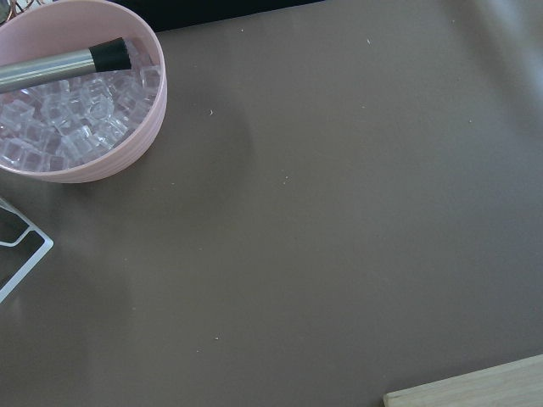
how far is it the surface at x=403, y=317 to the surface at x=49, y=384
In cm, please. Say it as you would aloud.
thirty-five centimetres

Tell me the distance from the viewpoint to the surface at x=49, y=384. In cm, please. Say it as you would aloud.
thirty-eight centimetres

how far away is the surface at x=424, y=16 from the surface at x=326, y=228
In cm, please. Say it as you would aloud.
thirty-one centimetres

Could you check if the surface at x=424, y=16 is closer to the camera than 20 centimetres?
no

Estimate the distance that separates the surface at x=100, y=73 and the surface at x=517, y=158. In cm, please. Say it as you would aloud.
forty-six centimetres

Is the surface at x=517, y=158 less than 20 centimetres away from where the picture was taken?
no

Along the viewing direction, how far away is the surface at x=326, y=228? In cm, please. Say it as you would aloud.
forty-two centimetres

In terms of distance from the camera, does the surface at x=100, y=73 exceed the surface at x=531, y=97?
no

